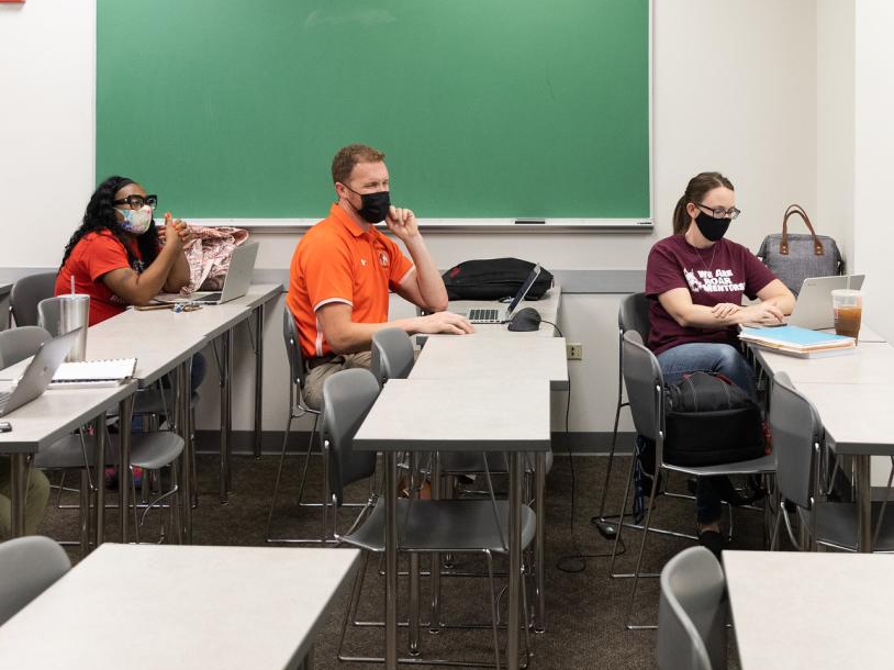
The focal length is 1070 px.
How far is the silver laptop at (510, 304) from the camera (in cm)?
409.0
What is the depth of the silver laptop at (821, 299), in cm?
364.1
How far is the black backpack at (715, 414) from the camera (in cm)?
325.2
